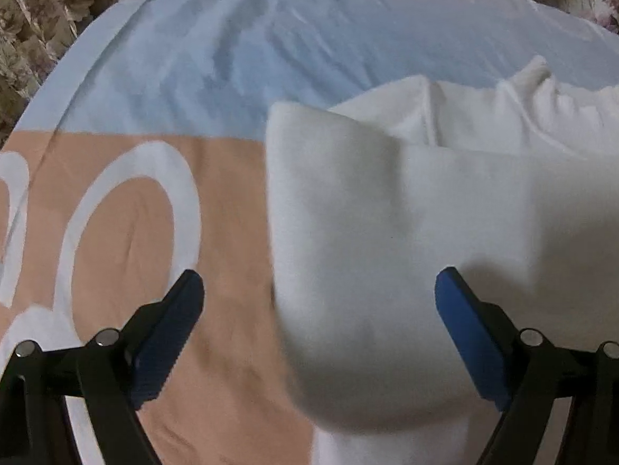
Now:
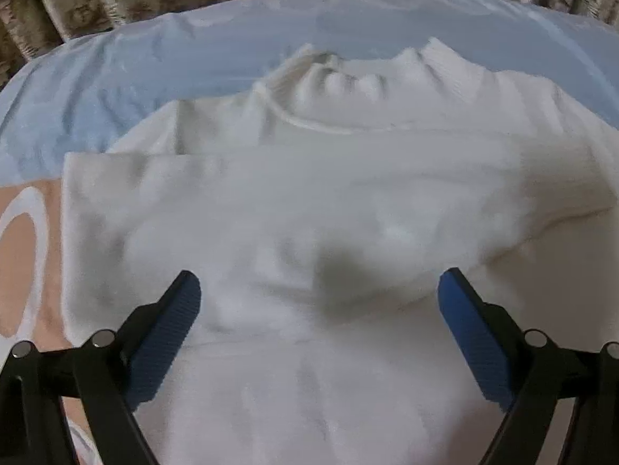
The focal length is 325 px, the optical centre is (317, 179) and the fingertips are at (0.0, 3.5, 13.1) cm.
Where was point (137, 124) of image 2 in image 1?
[362, 91]
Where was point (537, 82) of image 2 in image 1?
out of view
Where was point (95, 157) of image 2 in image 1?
[326, 117]
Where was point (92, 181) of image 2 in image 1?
[324, 152]
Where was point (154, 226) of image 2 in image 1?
[434, 226]
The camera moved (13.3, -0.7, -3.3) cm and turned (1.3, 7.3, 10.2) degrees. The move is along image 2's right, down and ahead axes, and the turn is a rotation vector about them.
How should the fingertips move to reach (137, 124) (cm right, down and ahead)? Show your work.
Match in image 1: (362, 91)
Lens distortion: too large to triangulate
Depth ≈ 22.0 cm
Right of the camera ≈ -13.9 cm
Down from the camera ≈ -4.3 cm
From the fingertips = (right, down, depth) − fingertips = (-13.9, -4.3, 22.0) − (0.0, 3.5, 13.1) = (-13.9, -7.8, 8.9) cm
Is that point where the fingertips would close? no
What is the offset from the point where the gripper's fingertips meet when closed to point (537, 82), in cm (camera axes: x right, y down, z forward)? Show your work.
Match in image 1: out of view, so can't triangulate
Depth ≈ 23.0 cm
Right of the camera ≈ 19.4 cm
Down from the camera ≈ -8.6 cm
From the fingertips = (right, down, depth) − fingertips = (19.4, -8.6, 23.0) − (0.0, 3.5, 13.1) = (19.4, -12.1, 9.9) cm
Is that point where the fingertips would close? no
